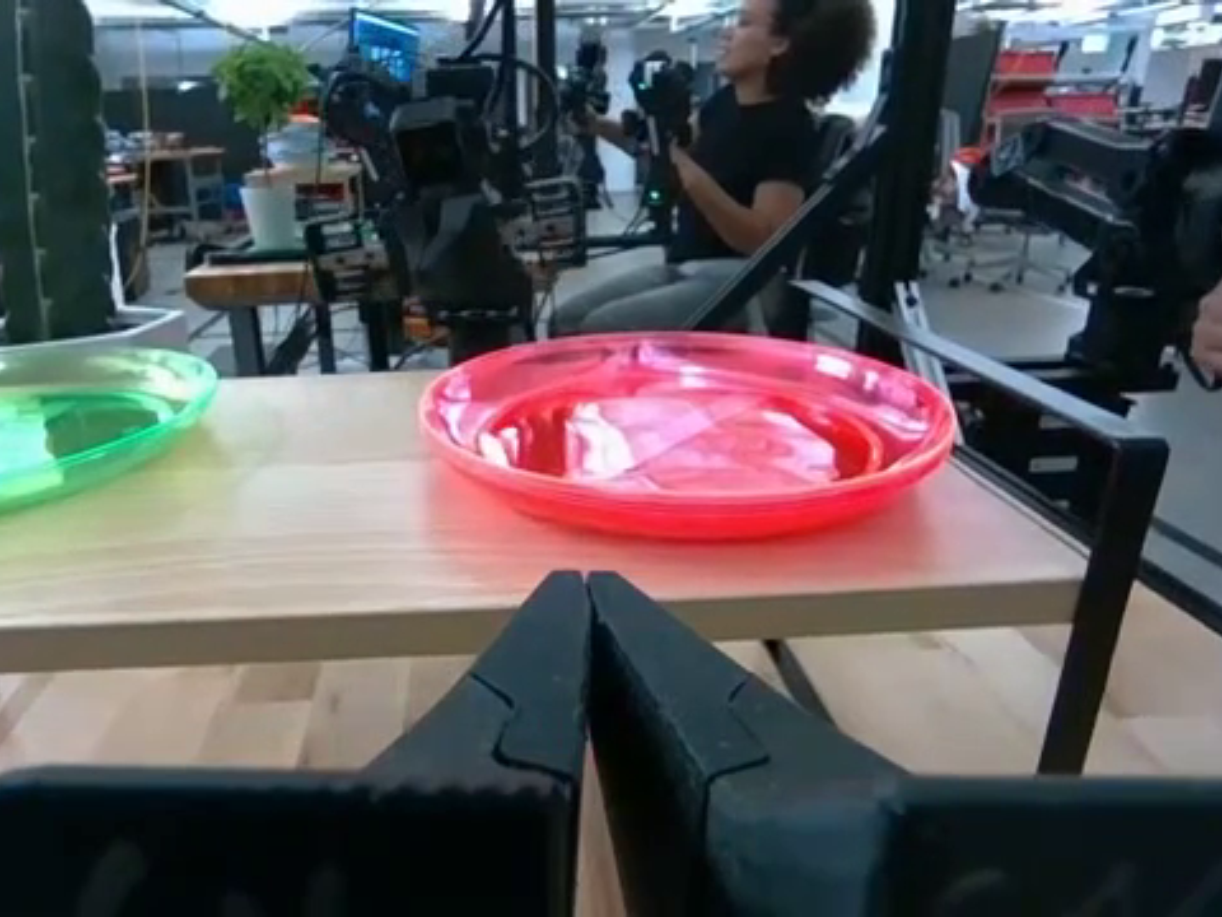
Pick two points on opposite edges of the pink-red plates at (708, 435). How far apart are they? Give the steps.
Real size ≈ 14.7 cm
Edges: (426, 435), (955, 435)
Size in pixels = 955 - 426 = 529 px
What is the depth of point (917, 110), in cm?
66.7
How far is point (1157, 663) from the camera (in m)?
0.394
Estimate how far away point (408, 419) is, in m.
0.317
